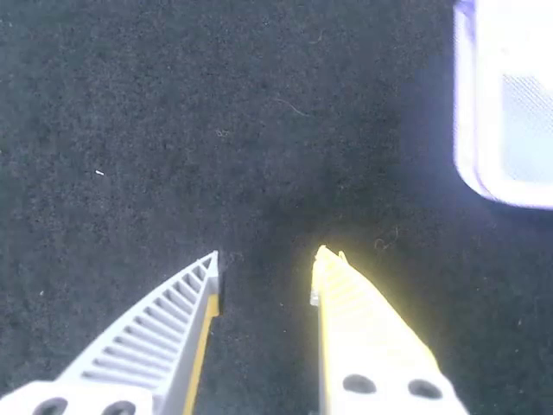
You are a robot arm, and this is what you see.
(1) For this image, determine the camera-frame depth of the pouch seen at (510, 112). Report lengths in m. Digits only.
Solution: 0.224
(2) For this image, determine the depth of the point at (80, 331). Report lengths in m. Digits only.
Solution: 0.177
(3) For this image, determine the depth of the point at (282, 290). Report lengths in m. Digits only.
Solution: 0.191
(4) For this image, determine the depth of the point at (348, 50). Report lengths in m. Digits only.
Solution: 0.221
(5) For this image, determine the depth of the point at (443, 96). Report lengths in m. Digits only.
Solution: 0.222
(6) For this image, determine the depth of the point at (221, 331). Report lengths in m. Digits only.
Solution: 0.184
